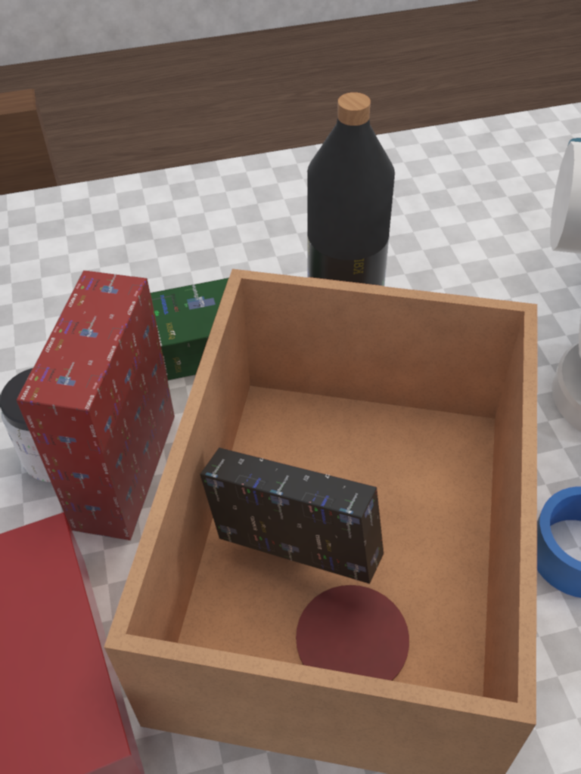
The depth at the coaster at (x=353, y=633) is 776 mm.
Along the camera's viewing axis, the bottle at (x=349, y=199) is 820 mm out.
Relative to the camera, the box at (x=295, y=513) sits at a depth of 723 mm.
Comparing how far point (x=410, y=755) and point (x=169, y=172) are from the camera, the nearer is point (x=410, y=755).
The estimated depth of point (x=460, y=256) from the camera is 1110 mm.
The 3D distance between the box at (x=295, y=513) and the bottle at (x=349, y=199) comes to 309 mm.
From the look of it, point (x=569, y=458) is 904 mm from the camera.
From the look of it, point (x=107, y=672) is 670 mm from the camera.
